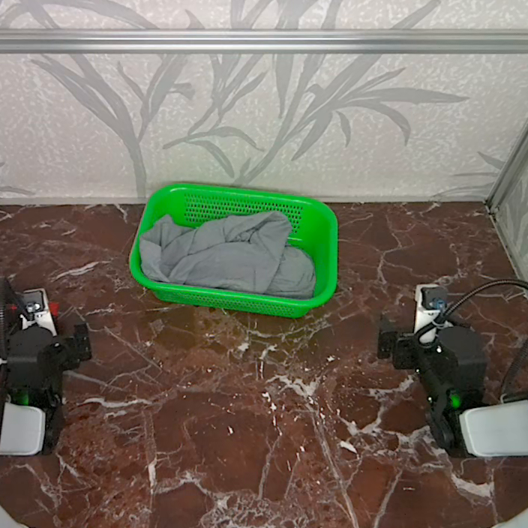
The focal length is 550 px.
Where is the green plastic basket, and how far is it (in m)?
(242, 251), 1.093 m
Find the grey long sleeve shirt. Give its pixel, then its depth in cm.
(249, 253), 109.2 cm
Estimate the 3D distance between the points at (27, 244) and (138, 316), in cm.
31.1
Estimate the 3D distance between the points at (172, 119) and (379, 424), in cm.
69.8
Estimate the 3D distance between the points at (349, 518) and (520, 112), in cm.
85.1
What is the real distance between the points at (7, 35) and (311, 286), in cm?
71.3
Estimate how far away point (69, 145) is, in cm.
117.6
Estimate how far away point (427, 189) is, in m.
1.283
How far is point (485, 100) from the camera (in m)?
1.103
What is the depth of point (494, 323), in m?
1.055
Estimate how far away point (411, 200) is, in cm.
127.8
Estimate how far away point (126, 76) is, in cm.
105.4
